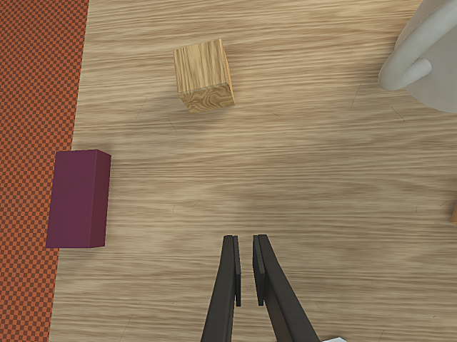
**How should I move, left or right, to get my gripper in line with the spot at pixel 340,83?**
Right.

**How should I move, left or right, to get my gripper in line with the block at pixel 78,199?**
Left.

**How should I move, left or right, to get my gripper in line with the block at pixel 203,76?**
Left.

